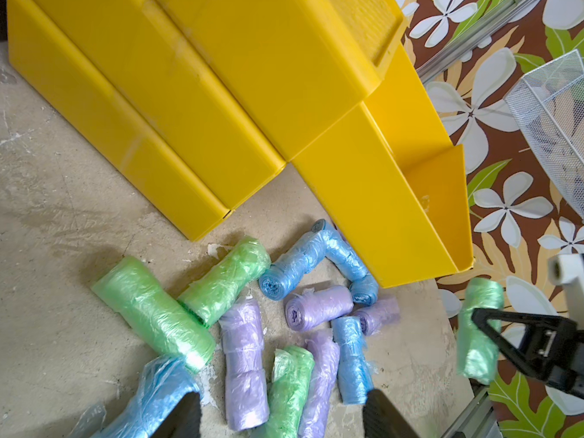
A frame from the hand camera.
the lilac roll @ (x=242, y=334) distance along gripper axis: 14.5 centimeters
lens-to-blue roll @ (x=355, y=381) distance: 35.6 centimeters
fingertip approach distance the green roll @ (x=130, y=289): 12.0 centimeters
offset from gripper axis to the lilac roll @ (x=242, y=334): left: 4.2 centimeters, down: 10.7 centimeters
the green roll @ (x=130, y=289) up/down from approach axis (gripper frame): down: 4.1 centimeters
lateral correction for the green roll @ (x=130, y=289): left
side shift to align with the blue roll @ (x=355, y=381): right: 8.3 centimeters
